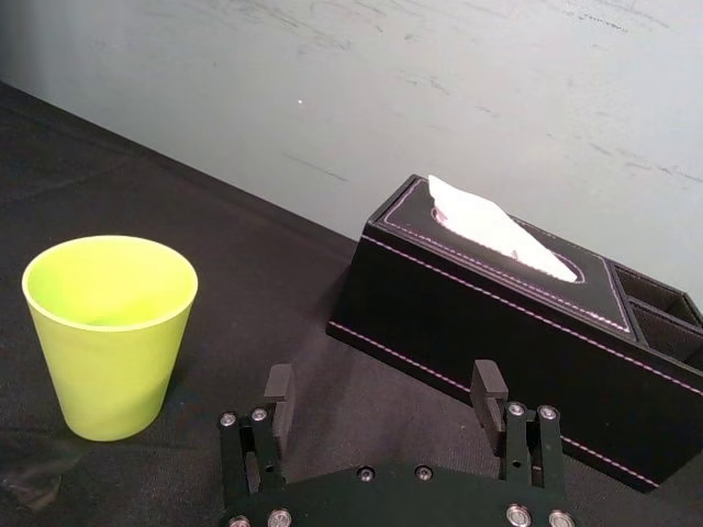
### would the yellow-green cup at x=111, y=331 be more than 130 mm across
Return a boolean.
false

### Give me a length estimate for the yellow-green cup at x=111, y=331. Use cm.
close to 9.4 cm

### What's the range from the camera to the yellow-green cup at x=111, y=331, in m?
Close to 0.154 m.

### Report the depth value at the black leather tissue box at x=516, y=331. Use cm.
I'd estimate 26.0 cm.

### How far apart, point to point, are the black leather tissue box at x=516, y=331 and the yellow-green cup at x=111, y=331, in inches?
I'd say 8.4 in.

